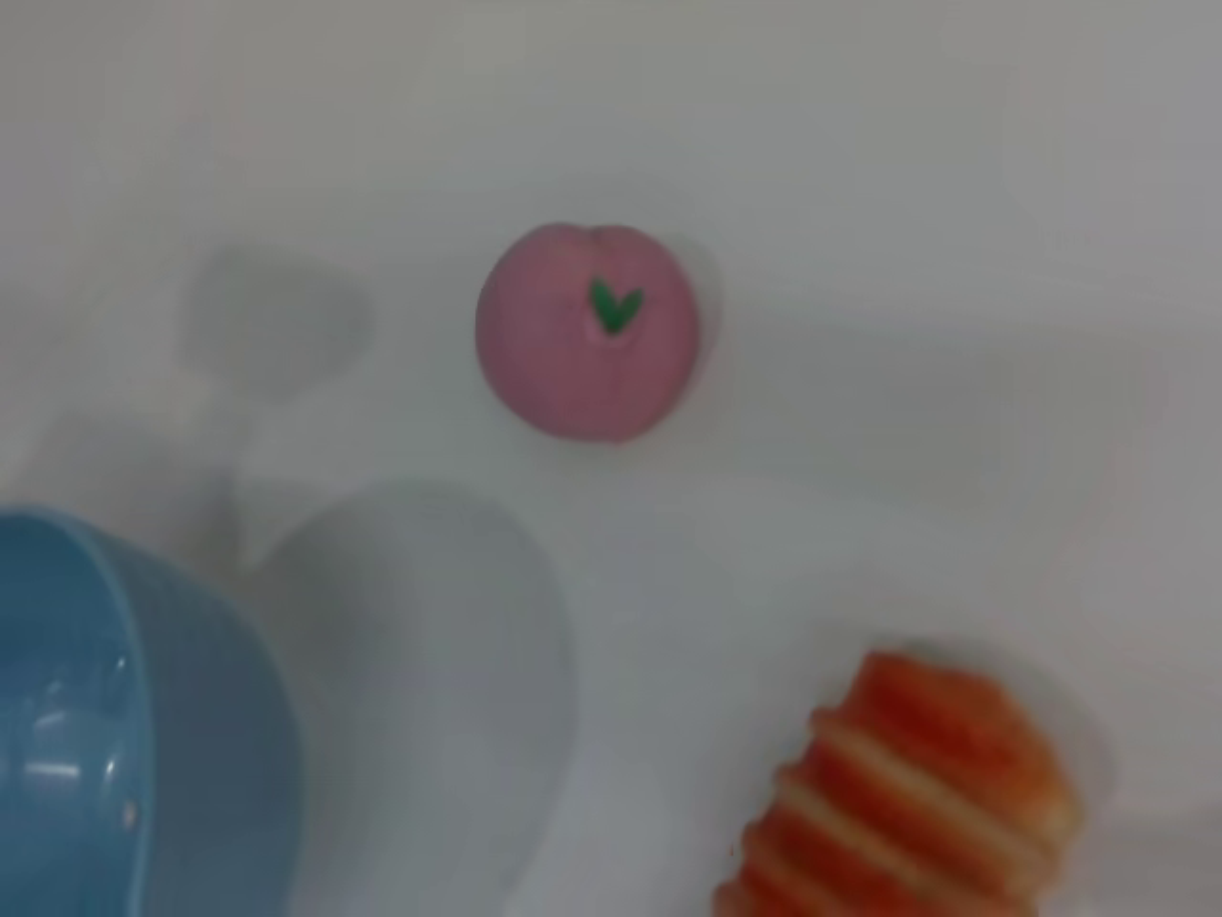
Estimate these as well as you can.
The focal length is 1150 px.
**Question:** How much jaw opening does the pink round toy fruit near <587, 323> require? (in centimetres) Tell me briefly.
**Answer:** Roughly 6cm.

**Question:** Is the bread near <927, 803> farther from the camera than the pink round toy fruit near <587, 323>, or is it the other way around? Tell me briefly.
**Answer:** Looks like the pink round toy fruit.

